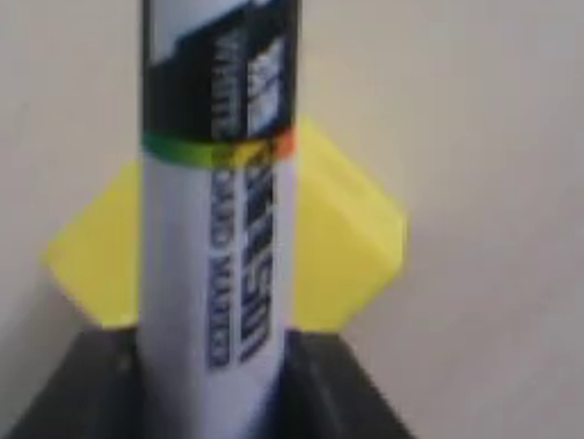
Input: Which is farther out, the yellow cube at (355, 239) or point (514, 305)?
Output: Point (514, 305), by depth.
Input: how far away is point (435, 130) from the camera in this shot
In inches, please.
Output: Approximately 11.8 in.
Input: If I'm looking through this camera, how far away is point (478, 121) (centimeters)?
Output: Roughly 29.7 cm from the viewpoint.
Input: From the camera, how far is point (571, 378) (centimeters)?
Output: 30.9 cm or so.
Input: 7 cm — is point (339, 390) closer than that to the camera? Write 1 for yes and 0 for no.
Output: 0
